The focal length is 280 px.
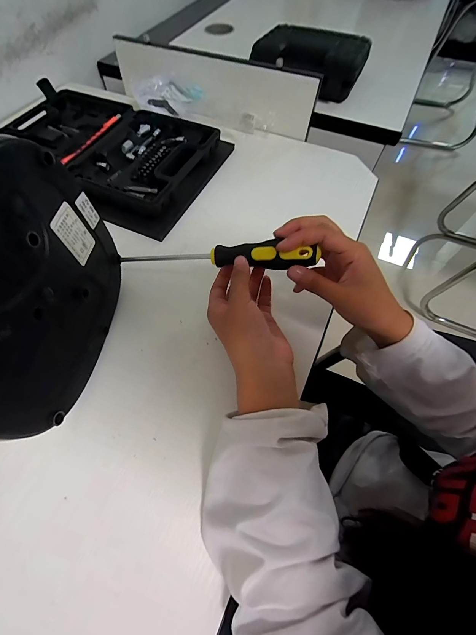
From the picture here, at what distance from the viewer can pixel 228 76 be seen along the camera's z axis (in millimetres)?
473

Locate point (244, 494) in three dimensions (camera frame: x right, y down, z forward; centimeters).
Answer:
(0.4, 13.5, 21.8)

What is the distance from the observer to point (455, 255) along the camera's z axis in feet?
4.571

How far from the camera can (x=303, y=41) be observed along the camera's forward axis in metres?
0.570

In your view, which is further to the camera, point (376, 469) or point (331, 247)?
point (376, 469)

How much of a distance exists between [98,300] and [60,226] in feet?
0.257

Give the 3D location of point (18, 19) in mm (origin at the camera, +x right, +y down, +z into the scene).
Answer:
(-406, -546, 490)

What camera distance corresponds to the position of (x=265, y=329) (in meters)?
0.240

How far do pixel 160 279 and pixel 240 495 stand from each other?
252mm

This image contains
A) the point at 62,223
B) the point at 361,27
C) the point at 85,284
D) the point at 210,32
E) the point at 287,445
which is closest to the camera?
the point at 287,445

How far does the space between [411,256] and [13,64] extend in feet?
5.183

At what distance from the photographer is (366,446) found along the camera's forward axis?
445mm

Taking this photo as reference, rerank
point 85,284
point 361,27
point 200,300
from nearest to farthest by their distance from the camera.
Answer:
1. point 85,284
2. point 200,300
3. point 361,27

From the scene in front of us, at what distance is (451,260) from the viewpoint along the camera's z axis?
139.2 centimetres

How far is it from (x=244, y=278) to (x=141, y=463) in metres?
0.196

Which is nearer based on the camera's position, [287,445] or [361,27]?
[287,445]

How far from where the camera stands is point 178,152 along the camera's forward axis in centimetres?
42.6

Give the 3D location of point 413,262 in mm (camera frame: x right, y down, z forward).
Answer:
(847, -266, 1448)

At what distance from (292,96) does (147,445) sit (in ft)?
1.831

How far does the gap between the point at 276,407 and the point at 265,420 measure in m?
0.015

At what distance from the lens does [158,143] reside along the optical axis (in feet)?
1.557

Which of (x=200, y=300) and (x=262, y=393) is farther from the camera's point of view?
(x=200, y=300)

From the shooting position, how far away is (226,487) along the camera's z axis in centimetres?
22.9
